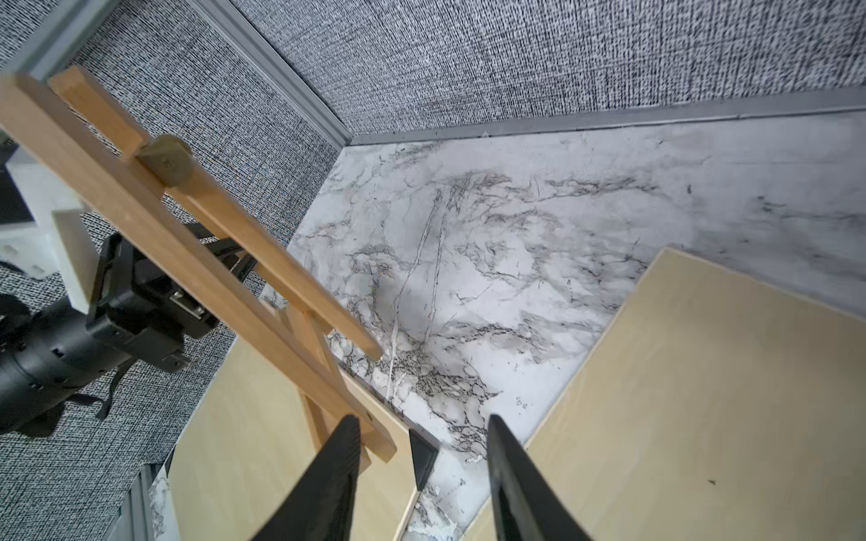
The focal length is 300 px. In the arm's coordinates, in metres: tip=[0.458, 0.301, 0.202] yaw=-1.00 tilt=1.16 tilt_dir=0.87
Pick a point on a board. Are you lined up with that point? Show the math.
Board: pixel (702, 434)
Where the gripper would land if lowered vertically: (561, 466)
Offset right in the image ≈ 0.088 m
Offset up in the image ≈ 0.015 m
Image right, in the arm's axes = (cos(yaw), sin(yaw)) = (cos(-1.00), sin(-1.00)) = (0.540, -0.841)
Image up, in the arm's axes = (-sin(yaw), cos(yaw)) = (0.841, 0.540)
Move = offset right × image right + offset up × image up = 0.088 × (0.540, -0.841) + 0.015 × (0.841, 0.540) = (0.060, -0.066) m
Target = tip + move = (0.458, 0.301) + (0.060, -0.066) = (0.518, 0.235) m
Distance to move = √(0.060² + (-0.066)²) = 0.089 m
Lined up (within 0.02 m)? 0.089 ≥ 0.02, so no
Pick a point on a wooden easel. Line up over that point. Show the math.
Wooden easel: pixel (122, 185)
Where the gripper would land if lowered vertically: (561, 466)
Offset right in the image ≈ -0.071 m
Offset up in the image ≈ 0.068 m
Image right, in the arm's axes = (cos(yaw), sin(yaw)) = (cos(-1.00), sin(-1.00)) = (0.540, -0.841)
Image up, in the arm's axes = (-sin(yaw), cos(yaw)) = (0.841, 0.540)
Move = offset right × image right + offset up × image up = -0.071 × (0.540, -0.841) + 0.068 × (0.841, 0.540) = (0.019, 0.096) m
Target = tip + move = (0.458, 0.301) + (0.019, 0.096) = (0.477, 0.397) m
Distance to move = √(0.019² + 0.096²) = 0.098 m
Lined up to begin with (within 0.02 m)? 0.098 ≥ 0.02, so no
